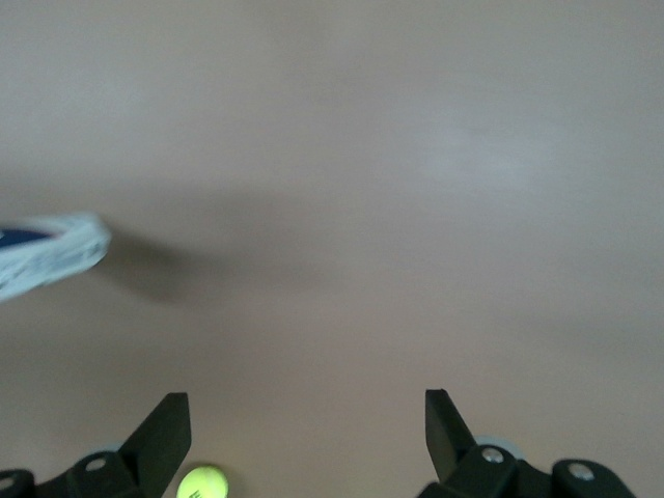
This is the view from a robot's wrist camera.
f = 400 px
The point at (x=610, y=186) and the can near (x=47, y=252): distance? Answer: 25.2 in
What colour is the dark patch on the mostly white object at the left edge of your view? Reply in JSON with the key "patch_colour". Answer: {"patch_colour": "dark blue"}
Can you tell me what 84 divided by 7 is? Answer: 12
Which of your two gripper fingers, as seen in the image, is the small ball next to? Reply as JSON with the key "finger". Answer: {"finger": "left"}
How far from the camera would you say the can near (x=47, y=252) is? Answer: 14.9 in
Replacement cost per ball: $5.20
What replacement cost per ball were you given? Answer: $5.20 per ball
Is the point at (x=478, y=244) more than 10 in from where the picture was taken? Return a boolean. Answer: True
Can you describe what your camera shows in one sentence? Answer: My two black gripper fingers are above a plain beige-grey surface, with a yellow-green ball at the bottom and part of a white and dark blue object at the left edge.
